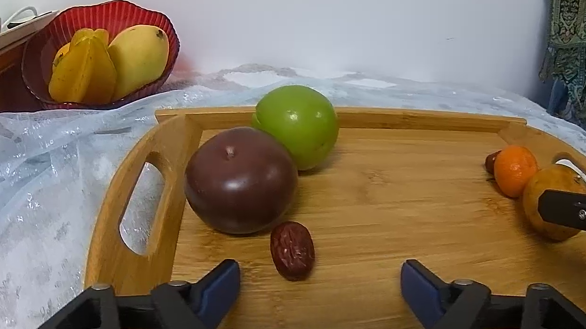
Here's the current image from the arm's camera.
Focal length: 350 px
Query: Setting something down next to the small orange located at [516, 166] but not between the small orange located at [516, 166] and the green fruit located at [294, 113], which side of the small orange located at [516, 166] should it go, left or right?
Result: right
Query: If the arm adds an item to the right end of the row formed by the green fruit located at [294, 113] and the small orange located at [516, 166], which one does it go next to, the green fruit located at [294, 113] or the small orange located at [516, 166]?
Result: the small orange
